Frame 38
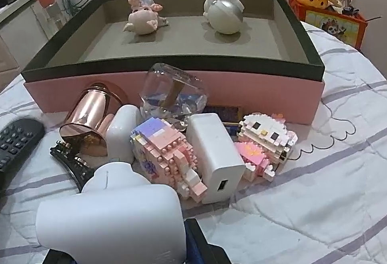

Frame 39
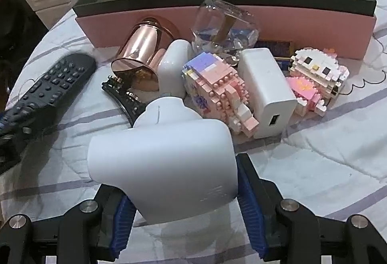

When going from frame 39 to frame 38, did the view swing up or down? up
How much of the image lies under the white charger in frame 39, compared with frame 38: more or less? more
